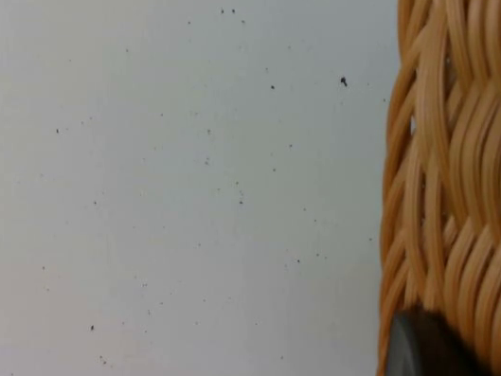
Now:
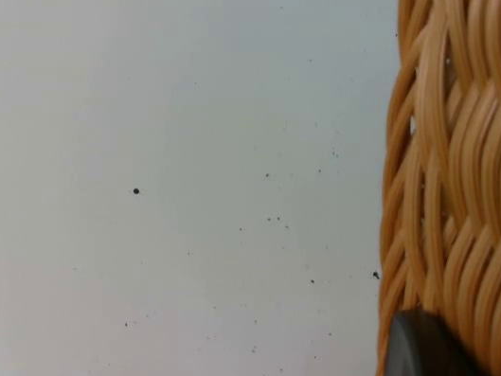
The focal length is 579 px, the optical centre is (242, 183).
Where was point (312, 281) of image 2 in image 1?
[272, 87]
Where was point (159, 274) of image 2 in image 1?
[93, 74]
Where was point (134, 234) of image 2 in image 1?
[58, 25]
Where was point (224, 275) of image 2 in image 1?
[171, 77]
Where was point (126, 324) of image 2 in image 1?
[58, 131]
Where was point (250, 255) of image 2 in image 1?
[200, 55]
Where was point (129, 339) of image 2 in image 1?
[63, 148]
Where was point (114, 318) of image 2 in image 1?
[43, 124]
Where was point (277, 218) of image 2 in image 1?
[232, 11]
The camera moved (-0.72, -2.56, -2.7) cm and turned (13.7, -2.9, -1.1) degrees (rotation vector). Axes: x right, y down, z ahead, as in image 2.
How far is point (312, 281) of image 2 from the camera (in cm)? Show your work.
In image 1: (272, 87)
Lens distortion: small
Without the rotation = (272, 87) rotated by (-13.7, 2.9, 1.1) degrees = (302, 227)
Disparity in y = 227 - 281 = -54 px
Pixels from centre = 227 - 183 = 44 px
Depth = (focal length * move down - pixels from centre * move ahead) / disparity = (579 * (-2.56) - 44 * (-2.7)) / (-54) = (-1482.24 - (-118.8)) / (-54) = -1363.44 / (-54) = 25.2 cm
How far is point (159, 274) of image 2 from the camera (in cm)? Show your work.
In image 1: (93, 74)
Lens distortion: small
Without the rotation = (93, 74) rotated by (-13.7, 2.9, 1.1) degrees = (127, 212)
Disparity in y = 212 - 274 = -62 px
Pixels from centre = 212 - 183 = 29 px
Depth = (focal length * move down - pixels from centre * move ahead) / disparity = (579 * (-2.56) - 29 * (-2.7)) / (-62) = (-1482.24 - (-78.3)) / (-62) = -1403.94 / (-62) = 22.6 cm
